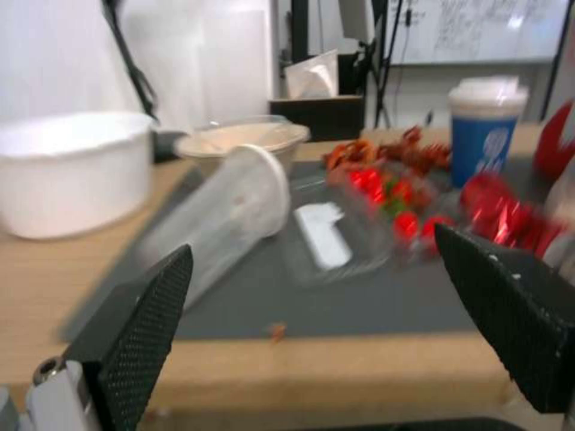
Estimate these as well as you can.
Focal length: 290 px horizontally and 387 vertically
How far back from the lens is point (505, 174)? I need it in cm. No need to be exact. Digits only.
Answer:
50
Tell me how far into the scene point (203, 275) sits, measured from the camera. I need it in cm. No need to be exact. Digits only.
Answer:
26
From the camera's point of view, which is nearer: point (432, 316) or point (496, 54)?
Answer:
point (432, 316)
